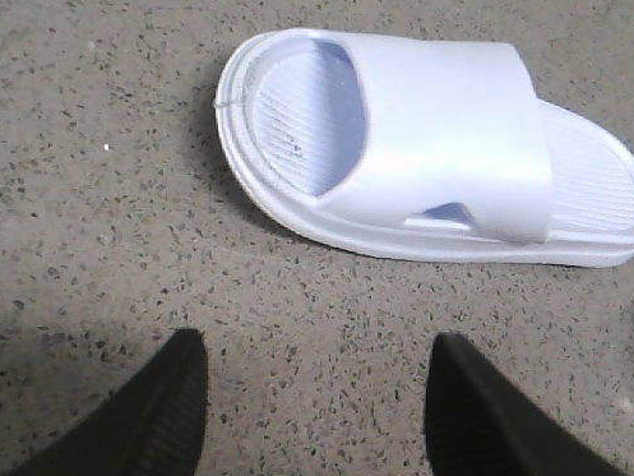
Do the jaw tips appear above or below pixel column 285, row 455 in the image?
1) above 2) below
1
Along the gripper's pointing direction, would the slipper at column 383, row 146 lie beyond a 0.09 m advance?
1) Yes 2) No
1
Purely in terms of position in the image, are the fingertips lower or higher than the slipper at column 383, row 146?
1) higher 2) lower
2
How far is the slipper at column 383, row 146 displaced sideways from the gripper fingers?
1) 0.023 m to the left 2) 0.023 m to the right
2
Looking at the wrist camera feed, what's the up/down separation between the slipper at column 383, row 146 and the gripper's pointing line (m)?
0.011 m up
